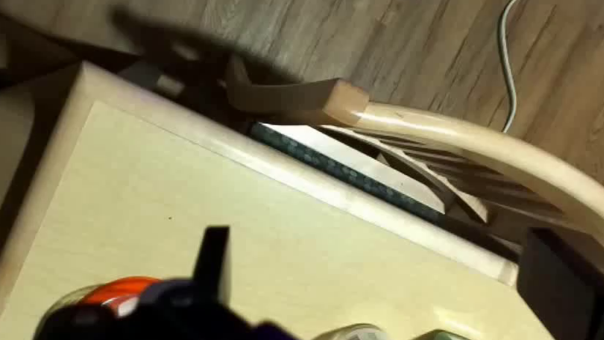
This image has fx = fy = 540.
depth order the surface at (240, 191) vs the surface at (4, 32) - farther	the surface at (4, 32)
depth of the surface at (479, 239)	89.6 cm
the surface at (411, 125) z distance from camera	48.2 cm
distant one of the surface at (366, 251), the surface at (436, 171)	the surface at (436, 171)
